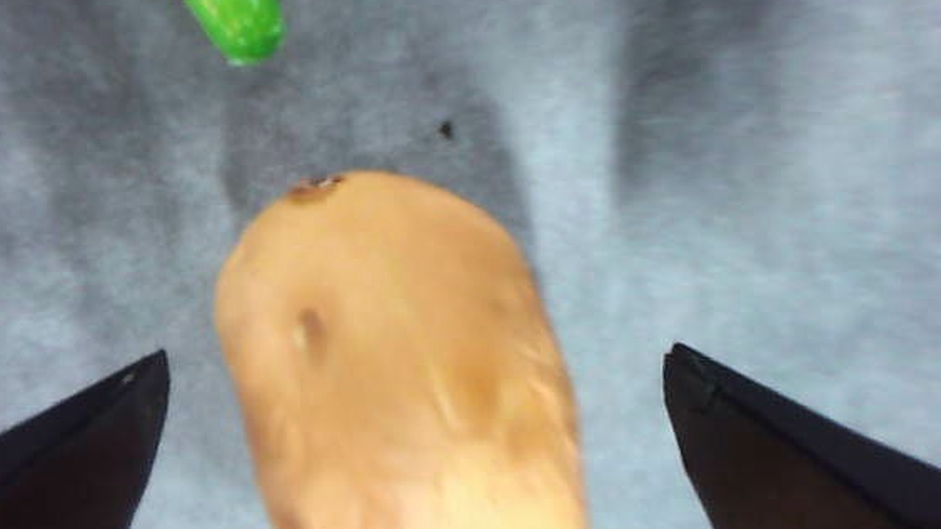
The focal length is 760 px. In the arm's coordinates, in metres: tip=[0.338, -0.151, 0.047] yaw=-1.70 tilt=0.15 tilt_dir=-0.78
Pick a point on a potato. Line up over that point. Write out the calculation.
Potato: at (394, 359)
Spot straight below the gripper: (419, 373)
Gap right in the picture ~ -0.004 m
Gap up in the picture ~ 0.011 m
Picture right, in the arm's axes = (cos(yaw), sin(yaw)) = (cos(-1.70), sin(-1.70)) = (-0.129, -0.992)
Picture up, in the arm's axes = (-sin(yaw), cos(yaw)) = (0.992, -0.129)
Move = gap right * picture right + gap up * picture up = -0.004 * (-0.129, -0.992) + 0.011 * (0.992, -0.129) = (0.011, 0.003) m
New position = tip + move = (0.338, -0.151) + (0.011, 0.003) = (0.349, -0.148) m
Distance to move = sqrt(0.011**2 + 0.003**2) = 0.011 m
Lined up to begin with (within 0.02 m)? 0.011 < 0.02, so yes
